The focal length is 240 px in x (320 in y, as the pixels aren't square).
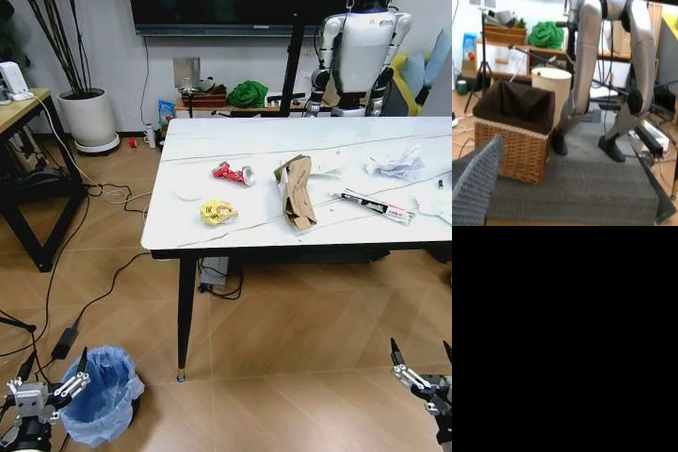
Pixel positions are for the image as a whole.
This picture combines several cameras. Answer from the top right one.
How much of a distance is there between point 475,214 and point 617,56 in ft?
7.84

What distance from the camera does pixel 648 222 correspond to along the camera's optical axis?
1.03 m

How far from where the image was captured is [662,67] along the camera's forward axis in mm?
2303

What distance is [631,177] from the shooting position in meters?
1.14

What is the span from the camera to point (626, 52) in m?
2.35

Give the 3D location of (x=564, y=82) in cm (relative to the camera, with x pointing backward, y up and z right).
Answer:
(-139.7, 13.1, 0.0)

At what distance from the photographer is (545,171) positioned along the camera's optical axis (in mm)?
1127

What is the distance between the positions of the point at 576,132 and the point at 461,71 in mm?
1393

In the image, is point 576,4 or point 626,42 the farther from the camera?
point 626,42

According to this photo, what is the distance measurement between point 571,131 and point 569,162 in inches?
13.09

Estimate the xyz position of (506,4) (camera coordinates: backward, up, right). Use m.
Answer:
(-2.492, 0.803, -0.572)

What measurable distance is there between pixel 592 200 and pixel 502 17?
1720 millimetres

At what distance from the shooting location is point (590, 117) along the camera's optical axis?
1683 mm

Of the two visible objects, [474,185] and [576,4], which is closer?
[474,185]

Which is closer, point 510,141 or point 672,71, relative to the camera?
point 510,141

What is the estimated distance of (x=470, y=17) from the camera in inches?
98.15

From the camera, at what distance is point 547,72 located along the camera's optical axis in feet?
4.85

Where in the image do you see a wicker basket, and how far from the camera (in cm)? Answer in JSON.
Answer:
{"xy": [515, 131], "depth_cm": 98.3}
